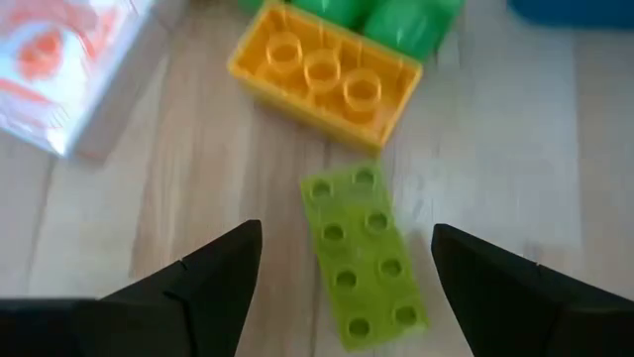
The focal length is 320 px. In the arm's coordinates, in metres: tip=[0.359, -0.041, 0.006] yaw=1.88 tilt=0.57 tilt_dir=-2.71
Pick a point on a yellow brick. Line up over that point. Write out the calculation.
Yellow brick: pixel (324, 83)
Going straight down, the gripper lands at: (348, 235)
Gap right in the picture ≈ -0.008 m
Gap up in the picture ≈ 0.052 m
Picture right, in the arm's axes = (cos(yaw), sin(yaw)) = (cos(1.88), sin(1.88)) = (-0.304, 0.953)
Picture up, in the arm's axes = (-sin(yaw), cos(yaw)) = (-0.953, -0.304)
Move = gap right × picture right + gap up × picture up = -0.008 × (-0.304, 0.953) + 0.052 × (-0.953, -0.304) = (-0.047, -0.023) m
Goal = tip + move = (0.359, -0.041) + (-0.047, -0.023) = (0.312, -0.064) m
Distance to move = √((-0.047)² + (-0.023)²) = 0.052 m
Lined up to begin with (within 0.02 m)? 0.052 ≥ 0.02, so no
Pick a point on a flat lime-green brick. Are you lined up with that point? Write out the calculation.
Flat lime-green brick: pixel (362, 257)
Going straight down, the gripper lands at: (348, 235)
Gap right in the picture ≈ 0.005 m
Gap up in the picture ≈ -0.008 m
Picture right, in the arm's axes = (cos(yaw), sin(yaw)) = (cos(1.88), sin(1.88)) = (-0.304, 0.953)
Picture up, in the arm's axes = (-sin(yaw), cos(yaw)) = (-0.953, -0.304)
Move = gap right × picture right + gap up × picture up = 0.005 × (-0.304, 0.953) + (-0.008) × (-0.953, -0.304) = (0.006, 0.007) m
Goal = tip + move = (0.359, -0.041) + (0.006, 0.007) = (0.365, -0.034) m
Distance to move = √(0.006² + 0.007²) = 0.009 m
Lined up (within 0.02 m)? 0.009 < 0.02, so yes
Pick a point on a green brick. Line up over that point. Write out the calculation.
Green brick: pixel (402, 16)
Going straight down, the gripper lands at: (348, 235)
Gap right in the picture ≈ 0.021 m
Gap up in the picture ≈ 0.074 m
Picture right, in the arm's axes = (cos(yaw), sin(yaw)) = (cos(1.88), sin(1.88)) = (-0.304, 0.953)
Picture up, in the arm's axes = (-sin(yaw), cos(yaw)) = (-0.953, -0.304)
Move = gap right × picture right + gap up × picture up = 0.021 × (-0.304, 0.953) + 0.074 × (-0.953, -0.304) = (-0.077, -0.002) m
Goal = tip + move = (0.359, -0.041) + (-0.077, -0.002) = (0.282, -0.043) m
Distance to move = √((-0.077)² + (-0.002)²) = 0.077 m
Lined up to begin with (within 0.02 m)? 0.077 ≥ 0.02, so no
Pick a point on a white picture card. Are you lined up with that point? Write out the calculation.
White picture card: pixel (60, 60)
Going straight down, the gripper lands at: (348, 235)
Gap right in the picture ≈ -0.115 m
Gap up in the picture ≈ 0.068 m
Picture right, in the arm's axes = (cos(yaw), sin(yaw)) = (cos(1.88), sin(1.88)) = (-0.304, 0.953)
Picture up, in the arm's axes = (-sin(yaw), cos(yaw)) = (-0.953, -0.304)
Move = gap right × picture right + gap up × picture up = -0.115 × (-0.304, 0.953) + 0.068 × (-0.953, -0.304) = (-0.030, -0.130) m
Goal = tip + move = (0.359, -0.041) + (-0.030, -0.130) = (0.329, -0.171) m
Distance to move = √((-0.030)² + (-0.130)²) = 0.133 m
Lined up (within 0.02 m)? 0.133 ≥ 0.02, so no
